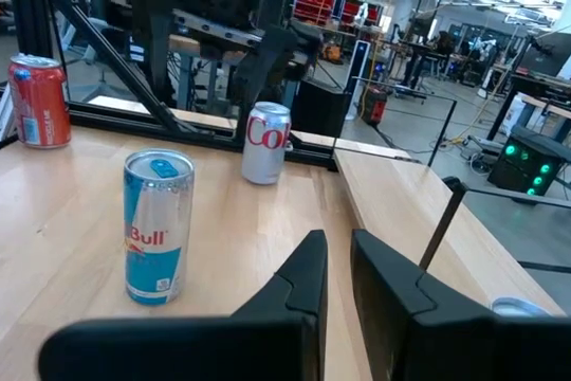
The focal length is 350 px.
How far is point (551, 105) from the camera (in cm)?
302.0
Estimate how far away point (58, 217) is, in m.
0.390
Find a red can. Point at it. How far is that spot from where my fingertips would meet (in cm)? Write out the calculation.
Where the fingertips would meet: at (334, 248), depth ≈ 10.9 cm
Red can: at (37, 75), depth ≈ 46.6 cm
Forward = object depth − fingertip depth = 46.6 − 10.9 = 35.7 cm
Right of the fingertips ≈ -36.9 cm
Down from the fingertips ≈ -17.3 cm
Total distance = √(forward² + right² + down²) = √(35.7² + (-36.9)² + (-17.3)²) = 54.2 cm
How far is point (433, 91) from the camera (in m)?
4.495
